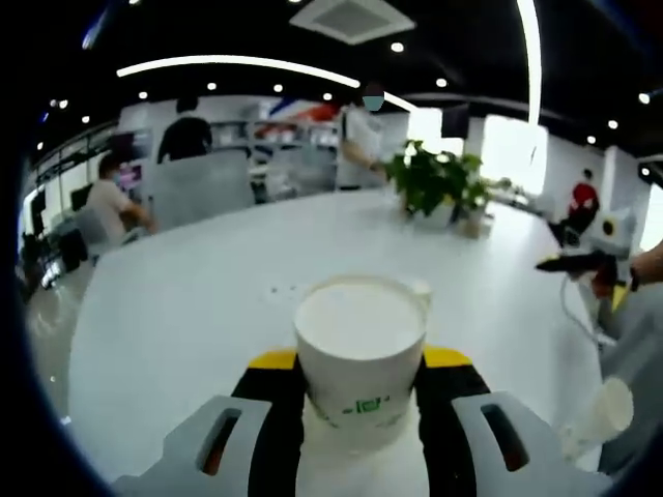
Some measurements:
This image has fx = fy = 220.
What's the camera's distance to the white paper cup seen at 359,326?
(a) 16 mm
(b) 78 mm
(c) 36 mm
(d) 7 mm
b
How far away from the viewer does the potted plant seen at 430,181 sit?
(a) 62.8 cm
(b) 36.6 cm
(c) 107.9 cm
a
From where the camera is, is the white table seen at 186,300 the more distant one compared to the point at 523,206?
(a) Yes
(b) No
b
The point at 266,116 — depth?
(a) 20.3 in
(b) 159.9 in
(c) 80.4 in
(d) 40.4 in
b
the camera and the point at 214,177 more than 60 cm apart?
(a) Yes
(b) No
a
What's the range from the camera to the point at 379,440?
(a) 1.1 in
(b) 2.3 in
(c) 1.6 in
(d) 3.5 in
d
